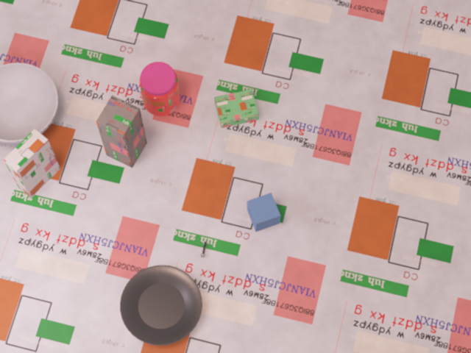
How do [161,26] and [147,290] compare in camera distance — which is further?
[161,26]

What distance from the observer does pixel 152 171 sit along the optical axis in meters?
2.474

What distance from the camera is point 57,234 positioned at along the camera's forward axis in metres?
2.422

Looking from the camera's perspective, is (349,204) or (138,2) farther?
(138,2)

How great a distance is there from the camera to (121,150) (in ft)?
7.863

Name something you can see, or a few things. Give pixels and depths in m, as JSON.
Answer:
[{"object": "plate", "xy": [160, 305], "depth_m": 2.361}, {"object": "cube", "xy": [263, 212], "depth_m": 2.379}]

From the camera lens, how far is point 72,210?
244.2 cm

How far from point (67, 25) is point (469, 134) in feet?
3.217

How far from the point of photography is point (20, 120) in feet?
8.249

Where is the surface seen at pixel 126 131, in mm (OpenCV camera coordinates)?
(-230, -95, 2297)

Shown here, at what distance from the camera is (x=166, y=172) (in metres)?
2.473

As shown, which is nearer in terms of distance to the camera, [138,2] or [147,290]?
[147,290]

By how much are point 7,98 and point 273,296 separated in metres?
0.770

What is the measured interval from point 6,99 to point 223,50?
1.698 feet

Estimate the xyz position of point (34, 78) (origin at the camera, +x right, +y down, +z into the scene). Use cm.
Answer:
(-46.3, -22.7, 252.2)

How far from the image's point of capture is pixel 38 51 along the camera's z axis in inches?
101.61

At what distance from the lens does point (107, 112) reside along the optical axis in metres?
2.311

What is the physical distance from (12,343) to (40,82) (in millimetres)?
602
